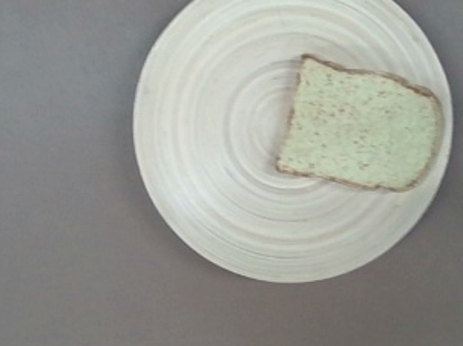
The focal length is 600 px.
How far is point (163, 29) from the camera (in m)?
0.598
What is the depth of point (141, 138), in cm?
58.0
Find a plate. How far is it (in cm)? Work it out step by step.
Position in the image: (216, 86)
Edge pixels: (180, 236), (404, 12)
Size in the image = sqrt((404 - 180)^2 + (236 - 12)^2) = 317 px
True size: about 30.2 cm
Distance = focal length * true size / size in the image = 600 * 30.2 / 317 = 57.2 cm
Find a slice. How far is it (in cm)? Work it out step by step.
Position in the image: (365, 127)
Edge pixels: (290, 112), (438, 146)
Size in the image = sqrt((438 - 290)^2 + (146 - 112)^2) = 152 px
True size: about 14.2 cm
Distance = focal length * true size / size in the image = 600 * 14.2 / 152 = 56.1 cm
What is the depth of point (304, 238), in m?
0.599
